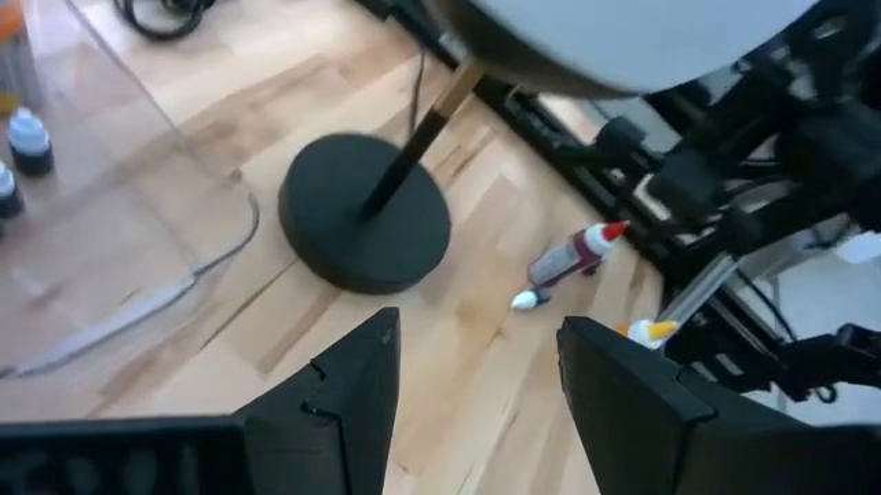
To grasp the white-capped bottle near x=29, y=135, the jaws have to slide left.
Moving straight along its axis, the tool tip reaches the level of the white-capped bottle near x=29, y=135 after 16.8 centimetres.
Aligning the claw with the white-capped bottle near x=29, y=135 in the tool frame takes 25.3 centimetres to the left and 3.1 centimetres up.
